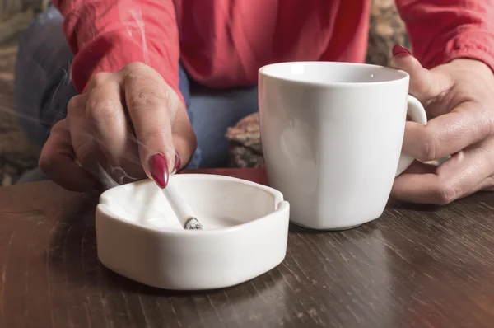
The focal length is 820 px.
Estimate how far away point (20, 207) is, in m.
0.521
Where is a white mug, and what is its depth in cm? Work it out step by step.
Location: (334, 138)
Opposite edges: (331, 62), (339, 228)
Span in the image = sqrt((339 - 331)^2 + (228 - 62)^2) = 166 px
True span: about 9.7 cm
Distance = focal length * true span / span in the image = 820 * 9.7 / 166 = 47.9 cm
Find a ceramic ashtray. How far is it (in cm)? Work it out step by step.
Location: (193, 251)
Opposite edges: (97, 235), (286, 230)
Span in the image = sqrt((286 - 97)^2 + (235 - 230)^2) = 189 px
True span: about 9.6 cm
Distance = focal length * true span / span in the image = 820 * 9.6 / 189 = 41.7 cm
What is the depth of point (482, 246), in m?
0.472
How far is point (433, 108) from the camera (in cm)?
56.6
